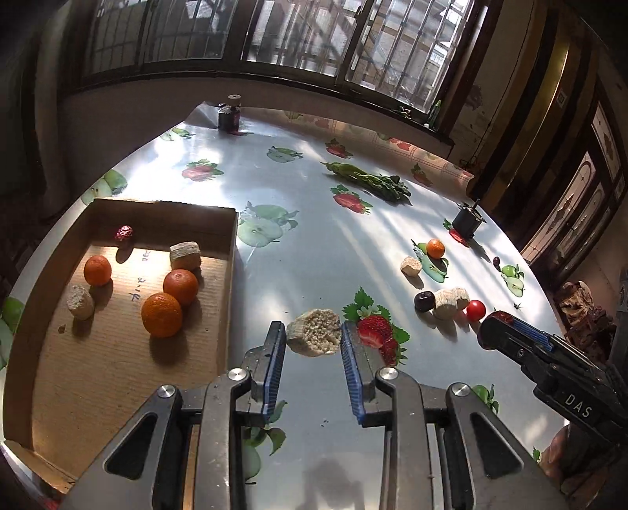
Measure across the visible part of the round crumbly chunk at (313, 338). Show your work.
Actual size ~ 2.4 cm
Opposite edges: (313, 309), (313, 356)
Size in the image = 356 - 309 = 47 px
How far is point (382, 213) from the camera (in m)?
0.411
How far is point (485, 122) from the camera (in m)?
1.028
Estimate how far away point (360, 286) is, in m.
0.275
